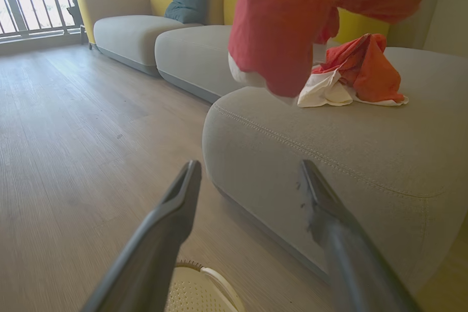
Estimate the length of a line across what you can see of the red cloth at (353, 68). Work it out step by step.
Physical span: about 12.5 cm
Edges: (344, 43), (366, 100)
Apparent span = sqrt((366 - 344)^2 + (100 - 43)^2) = 61 px
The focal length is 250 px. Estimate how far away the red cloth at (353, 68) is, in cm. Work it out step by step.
Depth = focal length * physical span / apparent span = 250 * 12.5 / 61 = 51.2 cm
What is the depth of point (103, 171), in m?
0.94
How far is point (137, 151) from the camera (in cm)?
104.8
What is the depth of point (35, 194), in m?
0.82
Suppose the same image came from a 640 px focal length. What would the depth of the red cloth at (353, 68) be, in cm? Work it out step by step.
Depth = focal length * physical span / apparent span = 640 * 12.5 / 61 = 131.1 cm
